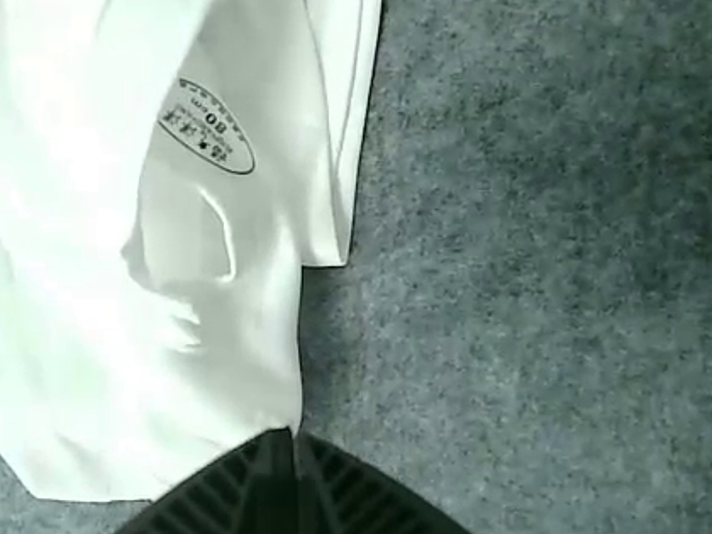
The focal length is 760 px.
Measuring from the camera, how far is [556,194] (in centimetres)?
20.9

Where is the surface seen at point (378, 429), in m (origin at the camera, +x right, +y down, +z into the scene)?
(0.007, 0.047, 0.218)

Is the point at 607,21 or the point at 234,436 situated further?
the point at 607,21

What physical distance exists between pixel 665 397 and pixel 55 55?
0.171 meters

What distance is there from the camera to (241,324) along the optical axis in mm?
193

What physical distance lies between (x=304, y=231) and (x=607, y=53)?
0.092 metres

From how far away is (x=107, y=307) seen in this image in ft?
0.555

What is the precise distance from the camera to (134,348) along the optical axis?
17.5cm

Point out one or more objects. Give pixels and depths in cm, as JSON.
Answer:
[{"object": "white shirt", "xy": [107, 216], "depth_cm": 15.6}, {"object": "oval neck label", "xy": [209, 124], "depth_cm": 19.0}]

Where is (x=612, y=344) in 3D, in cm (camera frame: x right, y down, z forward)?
(6.9, 2.1, 20.8)

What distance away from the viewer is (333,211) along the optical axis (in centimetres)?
21.0

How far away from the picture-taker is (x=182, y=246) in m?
0.173

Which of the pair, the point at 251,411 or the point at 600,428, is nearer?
the point at 251,411

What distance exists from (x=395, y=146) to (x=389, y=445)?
85 mm

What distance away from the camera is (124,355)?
0.177m

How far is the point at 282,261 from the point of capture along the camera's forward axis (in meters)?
0.198

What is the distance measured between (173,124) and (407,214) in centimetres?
6.9
